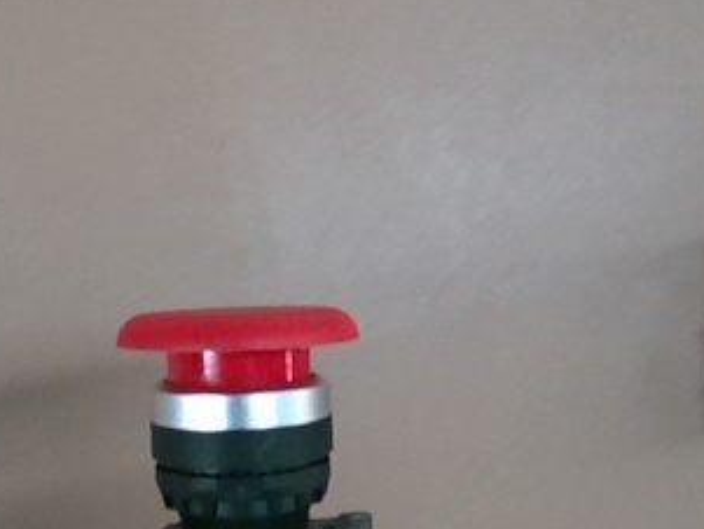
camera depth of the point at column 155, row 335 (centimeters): 13.9
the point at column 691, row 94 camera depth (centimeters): 37.6
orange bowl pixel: Not in view
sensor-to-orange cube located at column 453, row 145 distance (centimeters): Not visible
